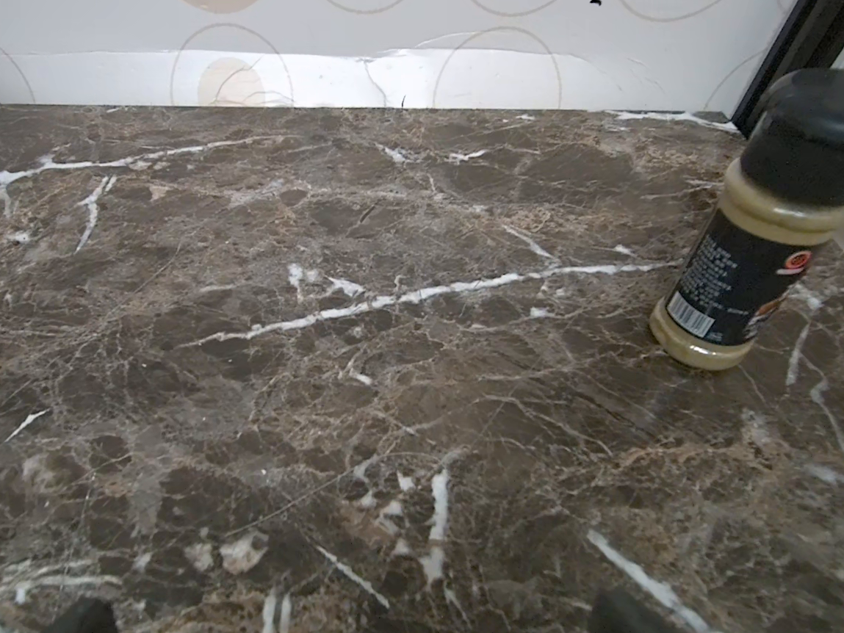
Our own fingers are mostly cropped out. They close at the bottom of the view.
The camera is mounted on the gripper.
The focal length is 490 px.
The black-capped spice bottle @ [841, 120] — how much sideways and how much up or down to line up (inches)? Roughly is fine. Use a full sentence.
Lining the jaws up with the black-capped spice bottle requires a translation of 6 inches to the right and 3 inches up.
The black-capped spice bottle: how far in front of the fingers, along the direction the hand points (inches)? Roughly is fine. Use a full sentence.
Looking down the gripper's axis, the fingertips are behind the black-capped spice bottle by 4 inches.
